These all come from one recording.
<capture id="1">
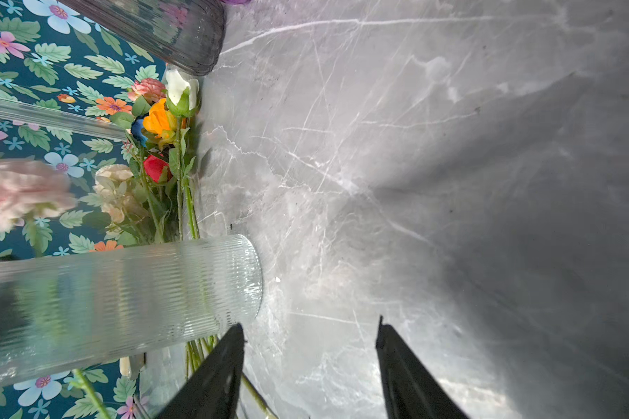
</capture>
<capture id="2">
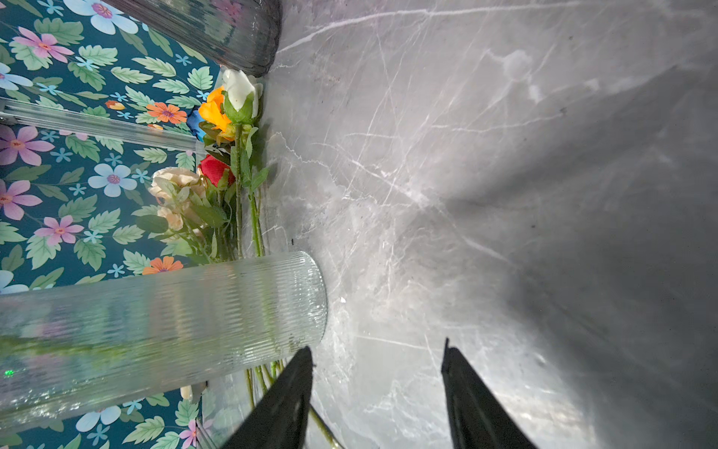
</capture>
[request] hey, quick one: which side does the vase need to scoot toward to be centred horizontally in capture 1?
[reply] right
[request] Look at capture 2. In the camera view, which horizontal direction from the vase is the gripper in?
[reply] right
